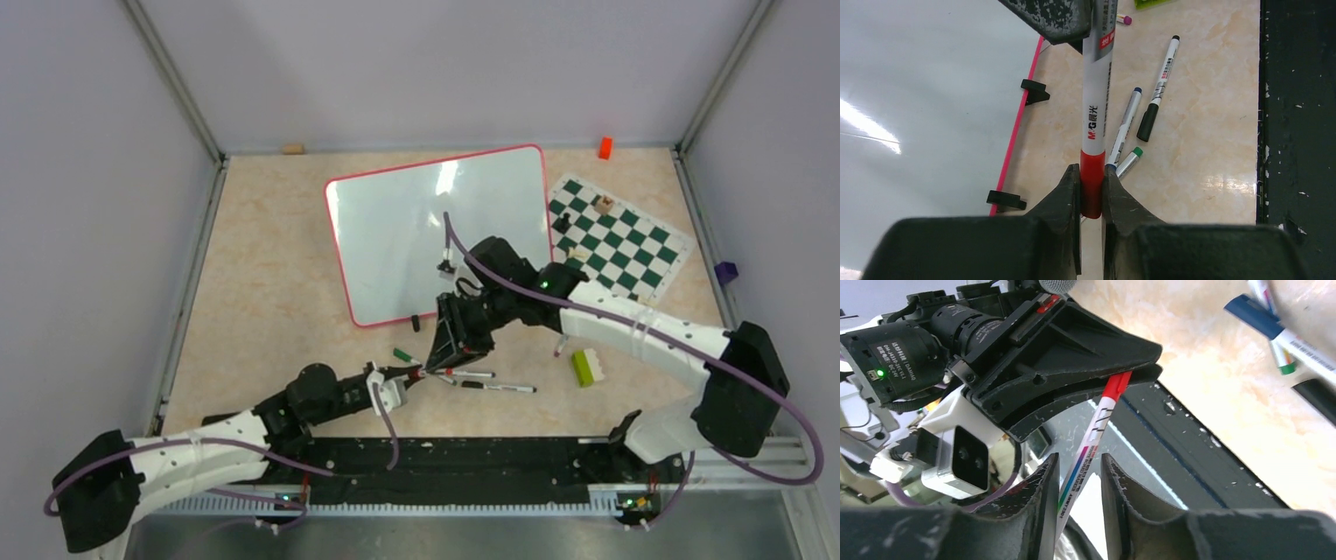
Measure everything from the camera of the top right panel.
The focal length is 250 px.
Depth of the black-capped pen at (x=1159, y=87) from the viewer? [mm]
267 millimeters
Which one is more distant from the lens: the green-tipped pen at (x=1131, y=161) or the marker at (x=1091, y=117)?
the green-tipped pen
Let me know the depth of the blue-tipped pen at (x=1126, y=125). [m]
0.255 meters
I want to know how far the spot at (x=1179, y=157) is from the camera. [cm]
23.2 centimeters
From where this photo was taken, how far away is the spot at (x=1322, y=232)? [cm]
16.6 centimeters
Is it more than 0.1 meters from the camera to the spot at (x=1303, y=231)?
yes
